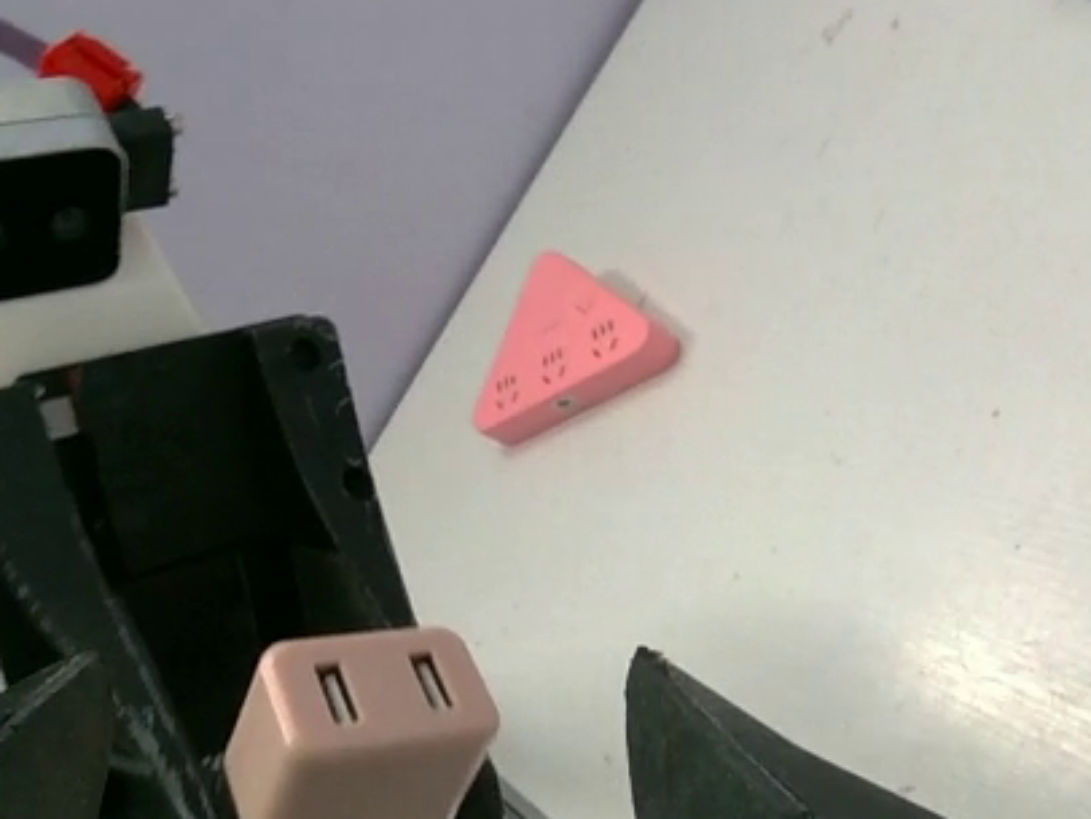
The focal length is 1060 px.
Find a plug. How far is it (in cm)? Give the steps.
Location: (364, 731)
Edges: (226, 767), (490, 739)
Apparent size = √((490 - 226)² + (767 - 739)²) = 265 px
Real size ≈ 4.7 cm
Distance = focal length × real size / apparent size = 1060 × 4.7 / 265 = 18.8 cm
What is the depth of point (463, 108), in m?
0.865
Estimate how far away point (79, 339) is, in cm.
24.1
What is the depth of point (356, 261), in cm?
85.9
